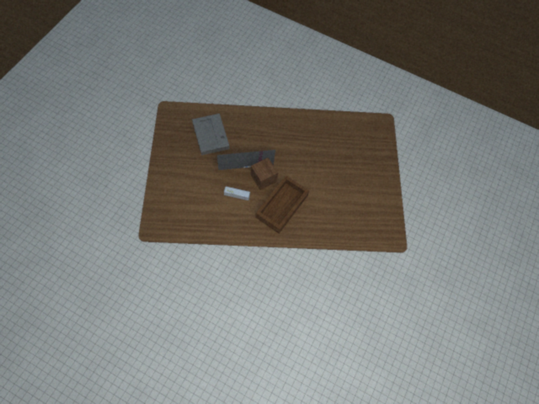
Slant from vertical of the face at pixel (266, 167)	90°
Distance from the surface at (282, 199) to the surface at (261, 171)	7.1 centimeters
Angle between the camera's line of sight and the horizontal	66°
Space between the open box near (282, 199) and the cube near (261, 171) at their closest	1.2 centimeters
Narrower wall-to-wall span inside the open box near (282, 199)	4.4 centimeters
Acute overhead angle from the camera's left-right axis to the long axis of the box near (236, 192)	12°
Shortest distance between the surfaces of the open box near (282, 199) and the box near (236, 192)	3.3 centimeters
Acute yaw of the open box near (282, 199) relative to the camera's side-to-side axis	54°
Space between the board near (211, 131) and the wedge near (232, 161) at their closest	1.4 centimeters
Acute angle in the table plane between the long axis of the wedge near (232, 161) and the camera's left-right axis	8°
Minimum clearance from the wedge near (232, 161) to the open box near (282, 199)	4.3 centimeters
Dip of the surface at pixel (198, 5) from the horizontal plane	0°
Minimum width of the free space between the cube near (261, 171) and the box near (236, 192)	2.4 centimeters
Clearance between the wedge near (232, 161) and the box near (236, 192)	4.6 centimeters
